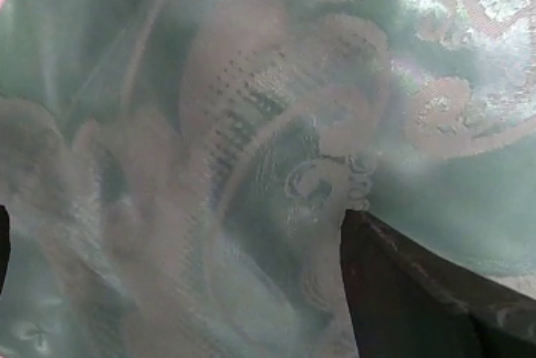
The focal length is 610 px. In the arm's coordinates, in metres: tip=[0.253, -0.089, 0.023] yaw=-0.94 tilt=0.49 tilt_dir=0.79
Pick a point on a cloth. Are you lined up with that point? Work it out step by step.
Cloth: pixel (301, 2)
Where the gripper would land: (175, 206)
Offset right in the image ≈ 0.029 m
Offset up in the image ≈ 0.053 m
Image right, in the arm's axes = (cos(yaw), sin(yaw)) = (cos(-0.94), sin(-0.94)) = (0.590, -0.808)
Image up, in the arm's axes = (-sin(yaw), cos(yaw)) = (0.808, 0.590)
Move = offset right * image right + offset up * image up = 0.029 * (0.590, -0.808) + 0.053 * (0.808, 0.590) = (0.060, 0.008) m
Goal = tip + move = (0.253, -0.089) + (0.060, 0.008) = (0.313, -0.081) m
Distance to move = sqrt(0.060^2 + 0.008^2) = 0.061 m
Lined up (within 0.02 m)? 0.061 >= 0.02, so no
